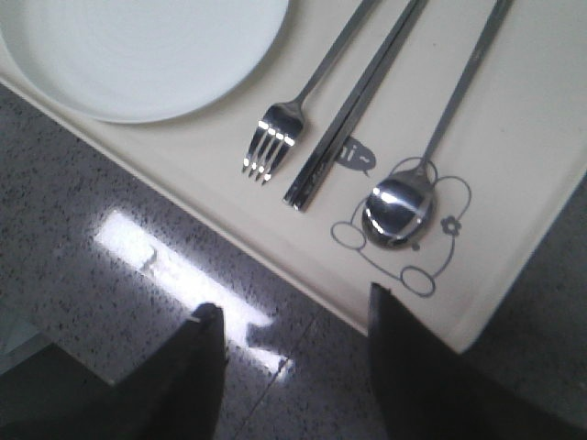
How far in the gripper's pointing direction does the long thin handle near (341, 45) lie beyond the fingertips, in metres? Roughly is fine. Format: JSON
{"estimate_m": 0.20}
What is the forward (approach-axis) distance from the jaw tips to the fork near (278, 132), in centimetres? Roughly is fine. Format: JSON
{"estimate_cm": 16}
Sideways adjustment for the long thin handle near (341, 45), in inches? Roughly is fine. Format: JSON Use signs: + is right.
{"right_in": 1}
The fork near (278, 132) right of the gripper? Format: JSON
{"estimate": false}
